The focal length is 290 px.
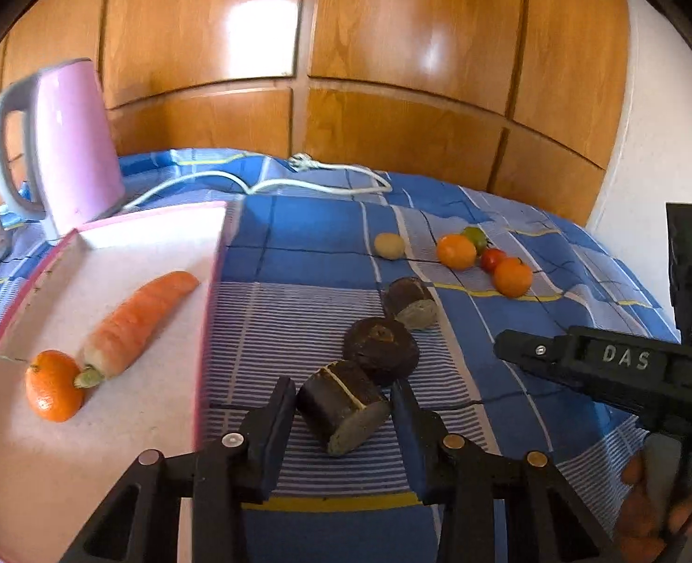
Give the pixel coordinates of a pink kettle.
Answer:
[70,142]

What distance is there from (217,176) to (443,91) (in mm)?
404

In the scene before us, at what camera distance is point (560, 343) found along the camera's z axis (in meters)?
0.109

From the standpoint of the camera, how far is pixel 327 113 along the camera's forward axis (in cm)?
41.7

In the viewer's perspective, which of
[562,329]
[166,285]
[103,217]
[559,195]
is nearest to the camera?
[166,285]

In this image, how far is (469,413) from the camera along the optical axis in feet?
0.444

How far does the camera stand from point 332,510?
3.52 inches

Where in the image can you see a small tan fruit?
[389, 245]

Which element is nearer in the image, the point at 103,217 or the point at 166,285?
the point at 166,285

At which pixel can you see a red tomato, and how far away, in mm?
(492, 259), 259 mm

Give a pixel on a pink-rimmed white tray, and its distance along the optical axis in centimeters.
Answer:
[110,238], 22.0 centimeters

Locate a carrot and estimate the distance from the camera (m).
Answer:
[133,322], 0.127 m

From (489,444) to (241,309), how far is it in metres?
0.171

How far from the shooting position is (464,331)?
0.629 ft

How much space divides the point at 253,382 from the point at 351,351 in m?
0.054

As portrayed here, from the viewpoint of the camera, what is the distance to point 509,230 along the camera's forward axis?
0.374 m

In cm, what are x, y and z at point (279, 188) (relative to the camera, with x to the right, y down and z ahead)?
(-7.4, -10.7, 31.0)

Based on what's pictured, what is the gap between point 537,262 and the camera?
30.5 cm

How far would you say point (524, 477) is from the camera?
5.3 cm

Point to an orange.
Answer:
(51,385)

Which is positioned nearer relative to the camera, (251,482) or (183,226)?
(251,482)

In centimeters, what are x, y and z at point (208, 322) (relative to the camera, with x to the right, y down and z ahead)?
(-7.3, 2.0, 13.9)
